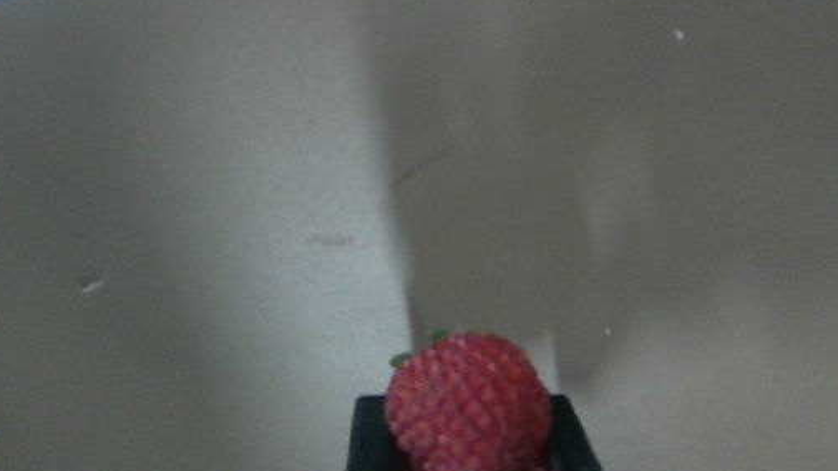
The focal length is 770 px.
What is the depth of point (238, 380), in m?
0.179
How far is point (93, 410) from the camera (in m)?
0.187
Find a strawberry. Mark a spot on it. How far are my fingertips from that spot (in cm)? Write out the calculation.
Where the fingertips would meet: at (462, 444), depth ≈ 16.0 cm
Strawberry: at (470, 417), depth ≈ 13.4 cm
Ahead = object depth - fingertip depth = 13.4 - 16.0 = -2.6 cm
Right of the fingertips ≈ -0.1 cm
Down from the fingertips ≈ -1.4 cm
Straight-line distance = sqrt(ahead^2 + right^2 + down^2) = sqrt((-2.6)^2 + (-0.1)^2 + (-1.4)^2) = 3.0 cm
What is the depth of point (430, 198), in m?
0.161
